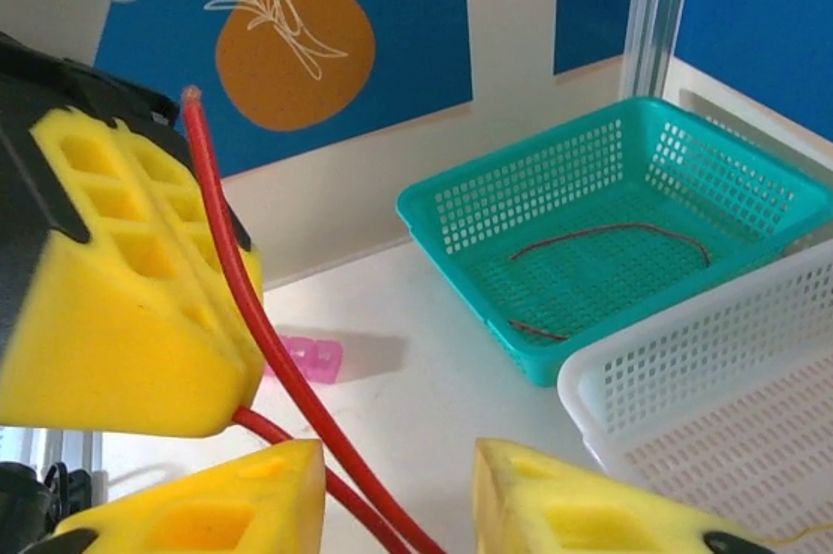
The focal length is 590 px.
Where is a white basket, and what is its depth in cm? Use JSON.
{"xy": [728, 403], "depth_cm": 50.5}
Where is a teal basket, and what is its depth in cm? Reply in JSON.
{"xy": [638, 160], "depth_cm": 71.7}
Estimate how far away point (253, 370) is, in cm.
10.4
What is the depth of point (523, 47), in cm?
67.5
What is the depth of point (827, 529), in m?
0.42
